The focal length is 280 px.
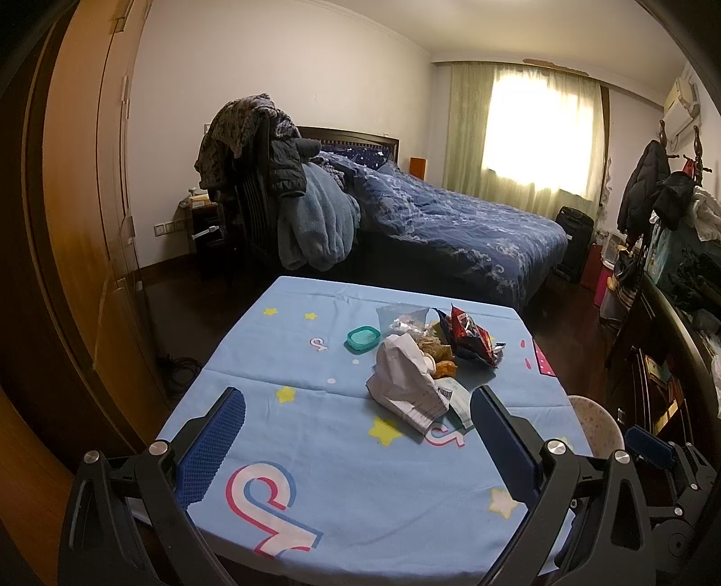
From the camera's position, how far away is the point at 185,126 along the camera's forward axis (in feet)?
4.685

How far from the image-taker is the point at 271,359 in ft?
1.288

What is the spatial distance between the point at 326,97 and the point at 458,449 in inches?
113.03

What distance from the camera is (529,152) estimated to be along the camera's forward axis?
236.7 centimetres

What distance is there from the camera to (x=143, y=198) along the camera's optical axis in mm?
1457

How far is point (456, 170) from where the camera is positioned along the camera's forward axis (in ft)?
10.375

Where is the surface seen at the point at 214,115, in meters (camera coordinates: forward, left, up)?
(1.534, 1.094, 1.510)

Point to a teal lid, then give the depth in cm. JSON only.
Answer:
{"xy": [363, 338], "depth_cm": 43.9}

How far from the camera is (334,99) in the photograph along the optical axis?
213.7 cm

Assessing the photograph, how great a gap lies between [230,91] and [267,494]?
2480 mm

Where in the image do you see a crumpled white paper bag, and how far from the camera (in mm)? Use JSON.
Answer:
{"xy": [401, 379], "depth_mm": 321}

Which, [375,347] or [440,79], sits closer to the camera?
[375,347]

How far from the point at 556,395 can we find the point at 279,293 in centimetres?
56.4

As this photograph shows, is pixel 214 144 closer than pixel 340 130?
Yes

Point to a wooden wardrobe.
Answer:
(81,203)

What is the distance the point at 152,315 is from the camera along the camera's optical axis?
1.348 m

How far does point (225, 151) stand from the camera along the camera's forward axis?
2.655 feet

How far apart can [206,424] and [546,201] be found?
11.419ft

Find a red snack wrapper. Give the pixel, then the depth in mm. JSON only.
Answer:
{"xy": [469, 336], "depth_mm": 388}

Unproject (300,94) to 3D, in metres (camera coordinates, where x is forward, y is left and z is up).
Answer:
(1.904, 0.499, 1.947)

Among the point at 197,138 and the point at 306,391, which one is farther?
the point at 197,138
